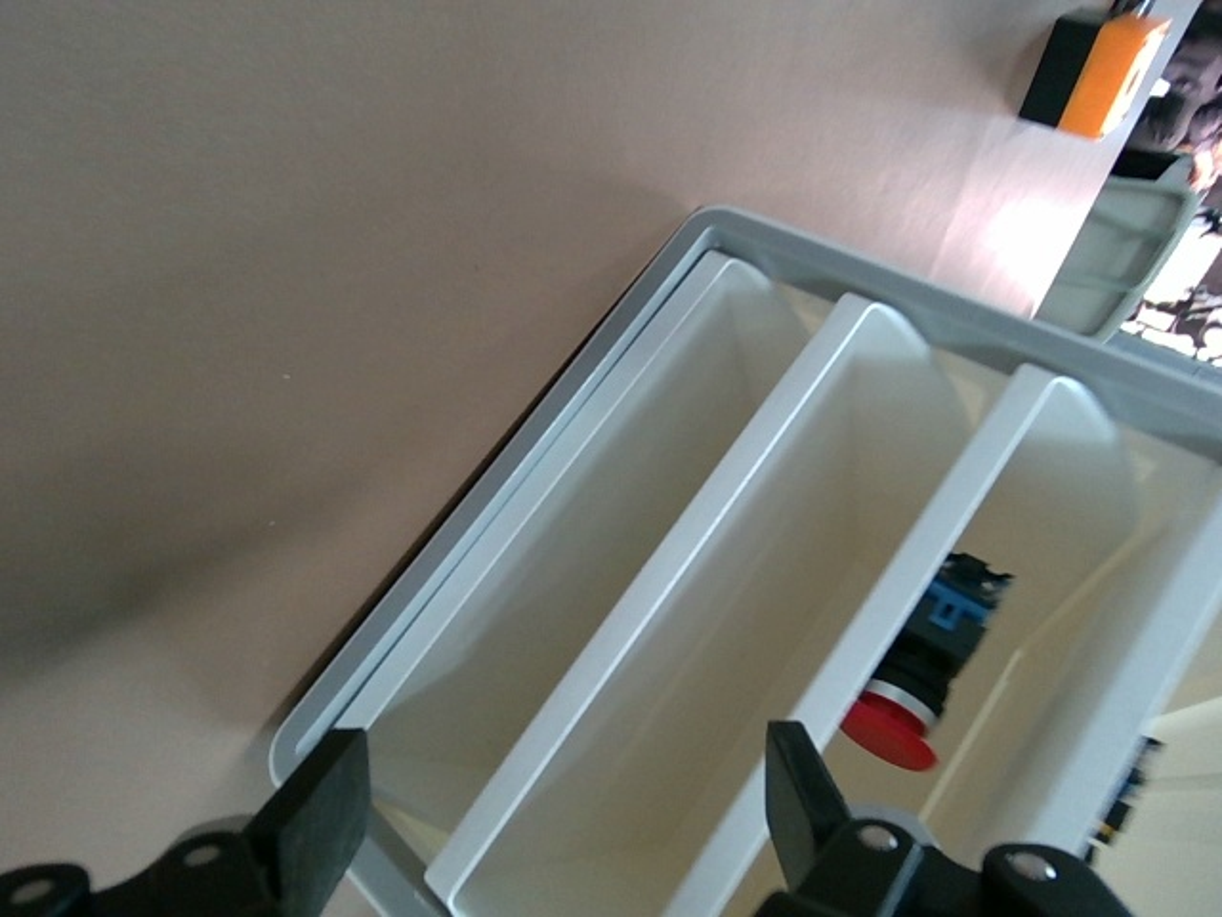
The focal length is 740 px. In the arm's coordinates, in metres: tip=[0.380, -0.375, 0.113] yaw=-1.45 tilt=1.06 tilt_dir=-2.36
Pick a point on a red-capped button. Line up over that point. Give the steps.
Red-capped button: pixel (898, 726)
Where the gripper would land: (279, 479)
Gap right in the image ≈ 0.092 m
Gap up in the image ≈ -0.077 m
Image right, in the arm's axes = (cos(yaw), sin(yaw)) = (cos(-1.45), sin(-1.45)) = (0.121, -0.993)
Image up, in the arm's axes = (-sin(yaw), cos(yaw)) = (0.993, 0.121)
Move = gap right × image right + gap up × image up = 0.092 × (0.121, -0.993) + (-0.077) × (0.993, 0.121) = (-0.065, -0.101) m
New position = tip + move = (0.380, -0.375) + (-0.065, -0.101) = (0.315, -0.476) m
Distance to move = √((-0.065)² + (-0.101)²) = 0.120 m
Already lined up (within 0.02 m)? 0.120 ≥ 0.02, so no
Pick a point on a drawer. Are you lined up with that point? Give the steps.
Drawer: pixel (575, 574)
Where the gripper would land: (279, 479)
Gap right in the image ≈ 0.073 m
Gap up in the image ≈ -0.090 m
Image right, in the arm's axes = (cos(yaw), sin(yaw)) = (cos(-1.45), sin(-1.45)) = (0.121, -0.993)
Image up, in the arm's axes = (-sin(yaw), cos(yaw)) = (0.993, 0.121)
Move = gap right × image right + gap up × image up = 0.073 × (0.121, -0.993) + (-0.090) × (0.993, 0.121) = (-0.081, -0.083) m
New position = tip + move = (0.380, -0.375) + (-0.081, -0.083) = (0.299, -0.458) m
Distance to move = √((-0.081)² + (-0.083)²) = 0.116 m
Lined up (within 0.02 m)? 0.116 ≥ 0.02, so no
